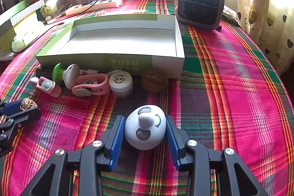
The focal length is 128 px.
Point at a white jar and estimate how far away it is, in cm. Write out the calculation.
Pixel: (121, 82)
Edges: (117, 71), (125, 96)
Size in pixels = √((125 - 117)² + (96 - 71)²) = 26 px
True size ≈ 3.1 cm
Distance from the camera = focal length · true size / size in pixels = 128 · 3.1 / 26 = 15.3 cm
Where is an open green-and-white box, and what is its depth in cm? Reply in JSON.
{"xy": [110, 56], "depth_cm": 14.7}
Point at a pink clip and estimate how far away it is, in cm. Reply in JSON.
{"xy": [94, 86], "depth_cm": 13.9}
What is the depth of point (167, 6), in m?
0.398
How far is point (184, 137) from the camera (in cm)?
8.4
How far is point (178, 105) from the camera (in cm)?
13.9
